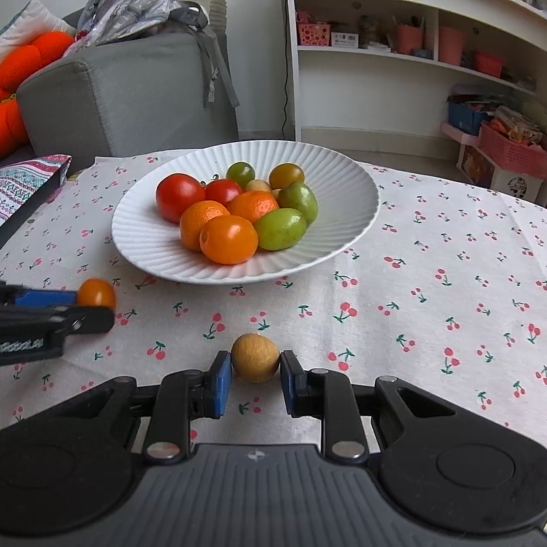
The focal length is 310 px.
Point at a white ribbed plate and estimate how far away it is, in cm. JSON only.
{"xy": [347, 194], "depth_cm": 24.0}
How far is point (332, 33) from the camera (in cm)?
77.5
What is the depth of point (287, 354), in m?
0.133
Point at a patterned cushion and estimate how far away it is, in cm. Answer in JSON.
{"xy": [17, 181], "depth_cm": 34.7}
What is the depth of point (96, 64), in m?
0.330
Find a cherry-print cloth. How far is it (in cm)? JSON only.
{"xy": [464, 295], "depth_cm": 19.9}
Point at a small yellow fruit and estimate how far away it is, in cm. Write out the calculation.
Pixel: (253, 352)
Opposite edges: (246, 380), (263, 336)
Apparent size = √((263 - 246)² + (380 - 336)²) = 47 px
Real size ≈ 2.2 cm
Depth = focal length × real size / apparent size = 310 × 2.2 / 47 = 14.5 cm
